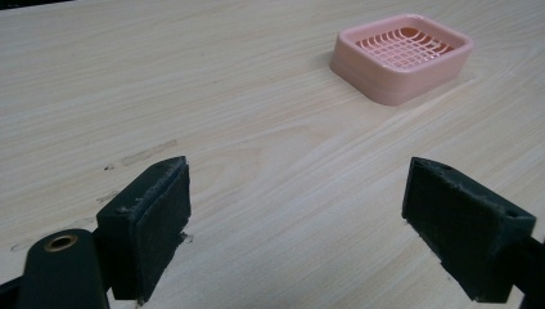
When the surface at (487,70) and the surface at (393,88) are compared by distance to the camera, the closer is the surface at (393,88).
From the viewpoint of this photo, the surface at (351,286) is 0.150 meters away.
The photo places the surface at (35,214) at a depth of 0.168 meters.
